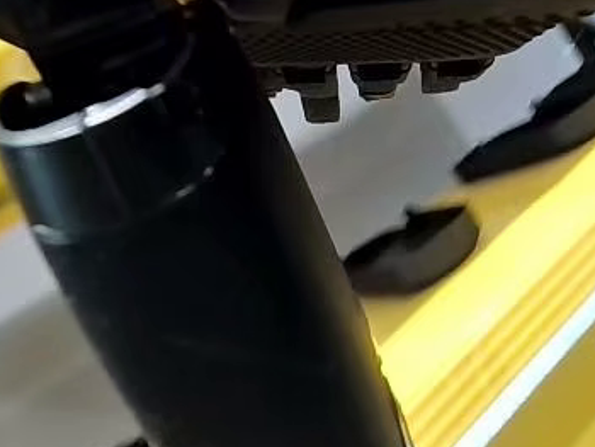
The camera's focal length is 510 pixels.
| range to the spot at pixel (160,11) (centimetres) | 5.8 |
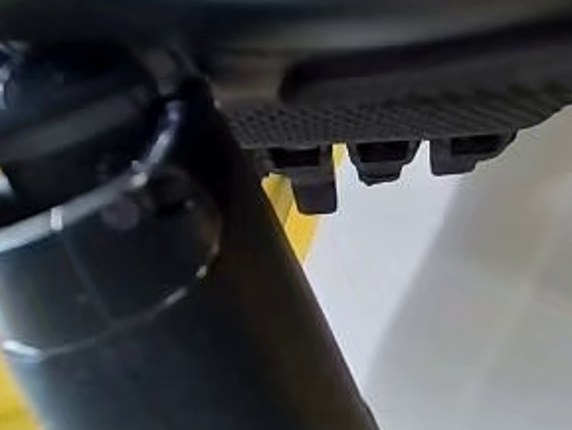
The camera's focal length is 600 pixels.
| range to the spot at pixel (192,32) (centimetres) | 6.2 |
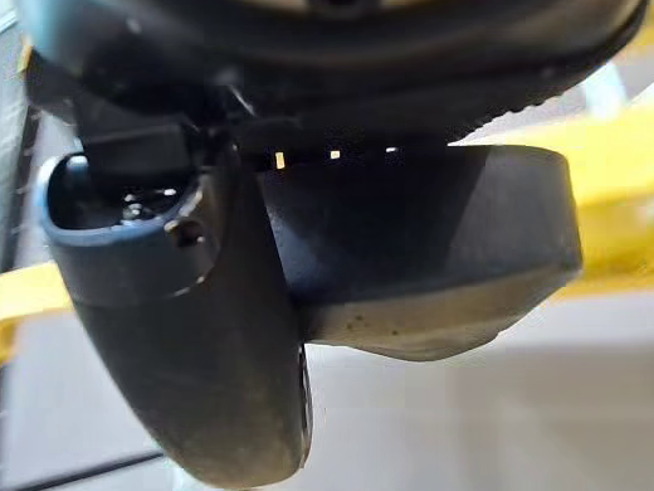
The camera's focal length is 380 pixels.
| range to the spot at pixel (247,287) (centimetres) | 6.7 |
